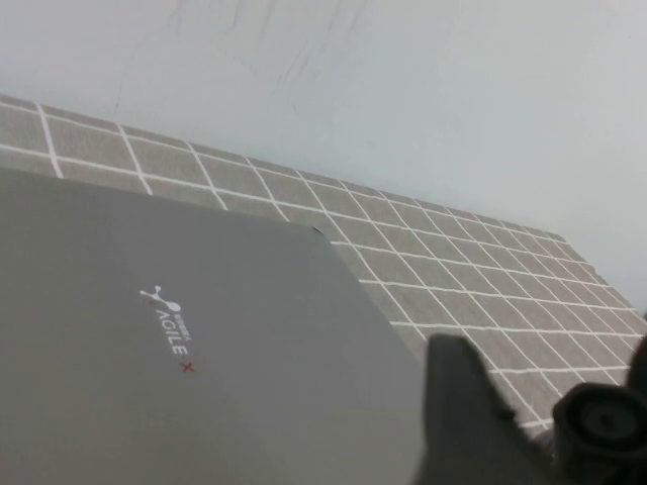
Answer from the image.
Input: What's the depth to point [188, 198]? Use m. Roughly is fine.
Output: Roughly 0.37 metres from the viewpoint.
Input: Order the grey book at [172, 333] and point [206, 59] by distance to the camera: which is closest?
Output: That's the grey book at [172, 333].
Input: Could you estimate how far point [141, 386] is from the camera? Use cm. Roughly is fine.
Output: 23 centimetres.
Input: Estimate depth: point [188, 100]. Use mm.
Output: I'd estimate 420 millimetres.
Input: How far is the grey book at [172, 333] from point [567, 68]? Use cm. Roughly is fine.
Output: ~46 centimetres
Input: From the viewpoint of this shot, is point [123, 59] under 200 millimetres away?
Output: no
